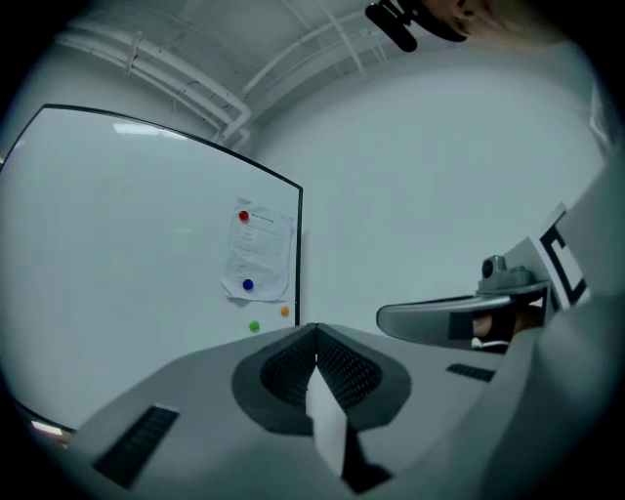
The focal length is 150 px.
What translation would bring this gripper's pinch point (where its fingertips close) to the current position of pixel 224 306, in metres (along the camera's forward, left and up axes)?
(0.225, 0.239, -0.091)

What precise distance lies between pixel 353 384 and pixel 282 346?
0.147 ft

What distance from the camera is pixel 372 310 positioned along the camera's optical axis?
20.83 inches

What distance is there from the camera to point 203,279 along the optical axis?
1.026ft

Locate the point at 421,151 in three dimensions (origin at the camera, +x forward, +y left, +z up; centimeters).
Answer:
(53.5, -51.4, 47.2)

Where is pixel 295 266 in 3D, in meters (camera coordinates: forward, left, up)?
(0.525, 0.066, -0.057)

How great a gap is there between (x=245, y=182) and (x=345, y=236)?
1.520 ft

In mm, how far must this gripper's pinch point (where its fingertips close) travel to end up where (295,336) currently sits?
28

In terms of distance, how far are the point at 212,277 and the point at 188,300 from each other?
8.0 centimetres

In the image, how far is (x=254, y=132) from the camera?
1.61 meters

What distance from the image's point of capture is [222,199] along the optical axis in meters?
0.38

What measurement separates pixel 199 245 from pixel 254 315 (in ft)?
0.79

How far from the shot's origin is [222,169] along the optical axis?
15.18 inches

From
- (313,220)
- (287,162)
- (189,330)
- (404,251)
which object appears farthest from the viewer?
(287,162)

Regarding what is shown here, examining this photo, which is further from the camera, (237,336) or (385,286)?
(385,286)

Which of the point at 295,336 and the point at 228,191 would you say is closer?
the point at 295,336

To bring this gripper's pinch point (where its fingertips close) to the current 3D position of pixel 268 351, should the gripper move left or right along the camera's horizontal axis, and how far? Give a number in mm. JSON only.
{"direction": "left", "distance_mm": 32}

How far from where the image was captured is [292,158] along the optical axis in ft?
3.47

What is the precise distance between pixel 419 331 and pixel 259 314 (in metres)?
0.41

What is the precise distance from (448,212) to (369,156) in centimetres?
48.4

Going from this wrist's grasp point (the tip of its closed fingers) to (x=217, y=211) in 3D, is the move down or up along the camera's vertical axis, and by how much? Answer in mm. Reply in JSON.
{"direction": "up", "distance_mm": 163}

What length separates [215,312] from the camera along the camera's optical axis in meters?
0.32

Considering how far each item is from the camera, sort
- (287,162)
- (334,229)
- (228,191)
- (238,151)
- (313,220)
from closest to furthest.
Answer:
1. (228,191)
2. (334,229)
3. (313,220)
4. (287,162)
5. (238,151)

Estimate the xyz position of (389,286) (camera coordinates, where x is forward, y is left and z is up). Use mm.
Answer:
(516, -286, -138)

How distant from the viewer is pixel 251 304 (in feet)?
1.27

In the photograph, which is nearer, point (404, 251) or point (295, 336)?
point (295, 336)

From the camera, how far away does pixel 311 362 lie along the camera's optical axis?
0.317ft
